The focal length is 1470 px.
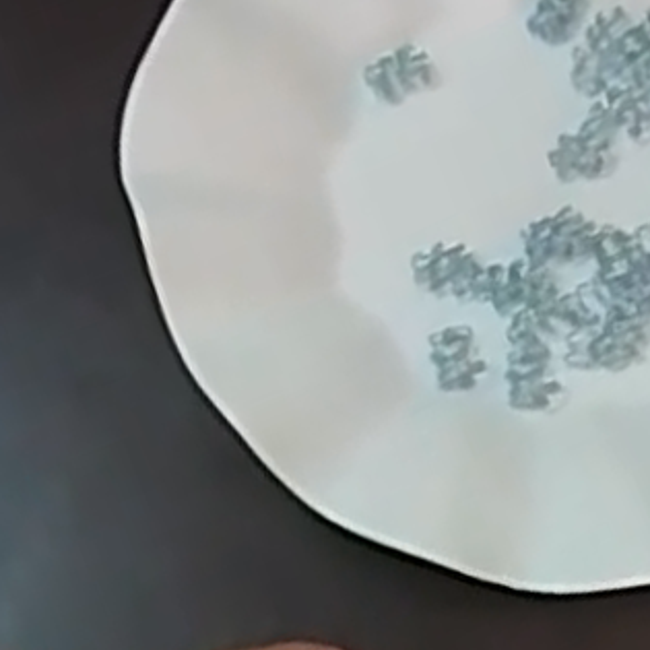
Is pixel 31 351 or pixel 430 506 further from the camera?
pixel 31 351

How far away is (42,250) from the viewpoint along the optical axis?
0.35 m

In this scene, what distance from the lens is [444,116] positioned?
1.170 feet

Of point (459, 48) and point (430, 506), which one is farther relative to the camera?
point (459, 48)

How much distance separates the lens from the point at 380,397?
1.078ft

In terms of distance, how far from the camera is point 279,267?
335 mm

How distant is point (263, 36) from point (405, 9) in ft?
0.12

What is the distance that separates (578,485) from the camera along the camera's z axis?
1.056ft

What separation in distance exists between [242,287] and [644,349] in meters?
0.09

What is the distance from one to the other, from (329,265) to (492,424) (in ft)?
0.17

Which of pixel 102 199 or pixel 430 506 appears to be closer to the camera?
pixel 430 506

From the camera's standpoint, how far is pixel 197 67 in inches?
13.38

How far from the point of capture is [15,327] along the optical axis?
348 millimetres

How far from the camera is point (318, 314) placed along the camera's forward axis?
1.093 feet

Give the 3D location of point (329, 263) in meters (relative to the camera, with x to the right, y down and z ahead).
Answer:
(0.001, -0.014, 0.340)

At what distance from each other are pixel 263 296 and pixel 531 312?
0.204 ft

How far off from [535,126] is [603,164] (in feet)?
0.06

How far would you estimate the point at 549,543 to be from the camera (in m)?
0.31

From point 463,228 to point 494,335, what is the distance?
0.087 feet

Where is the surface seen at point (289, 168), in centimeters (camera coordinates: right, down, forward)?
(-0.8, -3.6, 34.4)

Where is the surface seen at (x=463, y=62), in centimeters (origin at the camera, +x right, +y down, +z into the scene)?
(3.4, -6.3, 35.9)
